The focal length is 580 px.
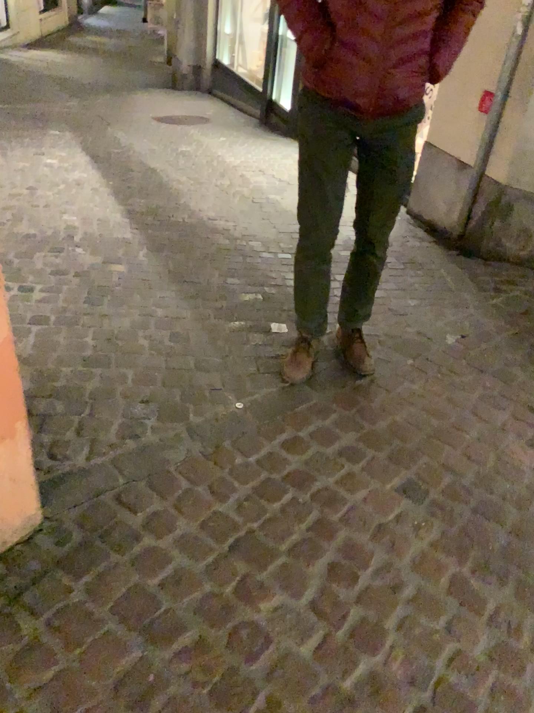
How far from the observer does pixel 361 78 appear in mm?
1708

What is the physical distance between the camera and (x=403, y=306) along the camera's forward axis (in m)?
2.88

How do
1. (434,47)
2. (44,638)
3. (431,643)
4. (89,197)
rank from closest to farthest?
(44,638) → (431,643) → (434,47) → (89,197)

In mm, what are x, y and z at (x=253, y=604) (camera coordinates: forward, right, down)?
(1379, -30, 602)

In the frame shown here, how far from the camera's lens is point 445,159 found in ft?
12.8

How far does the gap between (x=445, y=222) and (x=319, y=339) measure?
188 centimetres

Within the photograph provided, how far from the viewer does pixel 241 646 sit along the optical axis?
129 centimetres

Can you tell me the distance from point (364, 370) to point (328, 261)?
0.50 metres

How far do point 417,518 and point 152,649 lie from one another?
83cm

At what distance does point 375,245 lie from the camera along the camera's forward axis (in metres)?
2.12

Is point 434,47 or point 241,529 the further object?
point 434,47

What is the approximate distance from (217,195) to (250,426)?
9.56 feet

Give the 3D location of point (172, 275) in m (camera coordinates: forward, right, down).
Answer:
(2.96, -0.47, -0.37)

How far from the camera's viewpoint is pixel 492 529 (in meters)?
1.69

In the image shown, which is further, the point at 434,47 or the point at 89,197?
the point at 89,197

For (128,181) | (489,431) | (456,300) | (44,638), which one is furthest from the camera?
(128,181)

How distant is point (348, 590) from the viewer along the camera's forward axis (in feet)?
4.77

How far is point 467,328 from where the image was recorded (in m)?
2.75

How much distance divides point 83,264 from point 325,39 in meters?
1.77

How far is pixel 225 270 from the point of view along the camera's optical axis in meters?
3.10

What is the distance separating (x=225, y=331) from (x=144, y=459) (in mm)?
860

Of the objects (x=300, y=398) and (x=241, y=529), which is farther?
(x=300, y=398)

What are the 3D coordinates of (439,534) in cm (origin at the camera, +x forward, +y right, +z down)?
(165, 49, 52)
